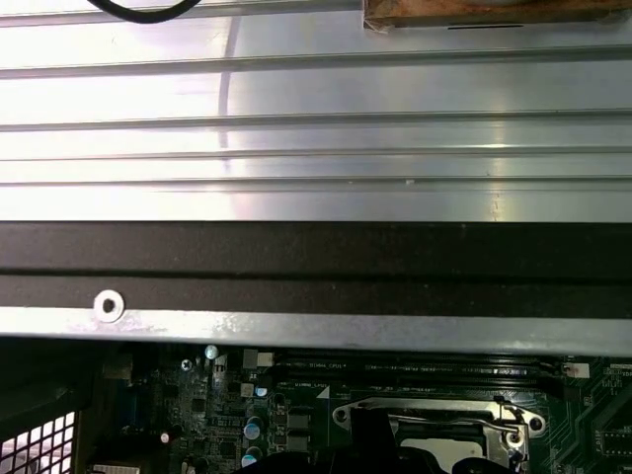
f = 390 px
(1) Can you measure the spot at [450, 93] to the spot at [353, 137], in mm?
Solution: 65 millimetres or so.
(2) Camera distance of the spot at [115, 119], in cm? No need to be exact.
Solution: I'd estimate 25 centimetres.
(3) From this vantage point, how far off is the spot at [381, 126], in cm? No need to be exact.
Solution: Approximately 24 centimetres.
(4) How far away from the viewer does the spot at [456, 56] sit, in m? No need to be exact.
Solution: Depth: 0.24 metres.
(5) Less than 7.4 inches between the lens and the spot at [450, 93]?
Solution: no
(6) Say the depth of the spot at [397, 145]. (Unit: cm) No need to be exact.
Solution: Approximately 24 centimetres.
